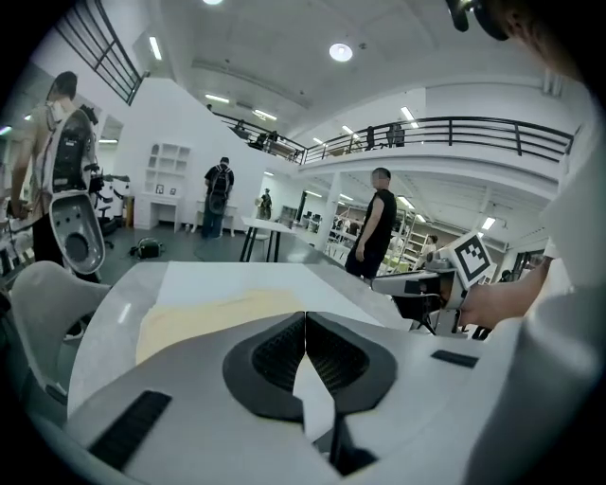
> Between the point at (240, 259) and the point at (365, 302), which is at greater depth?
the point at (240, 259)
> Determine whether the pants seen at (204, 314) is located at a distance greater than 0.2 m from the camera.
yep
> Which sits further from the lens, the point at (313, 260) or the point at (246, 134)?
the point at (246, 134)
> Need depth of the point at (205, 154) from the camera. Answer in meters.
~2.74 m
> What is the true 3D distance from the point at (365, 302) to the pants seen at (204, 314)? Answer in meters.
~0.66 m
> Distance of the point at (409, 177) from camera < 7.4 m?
yep
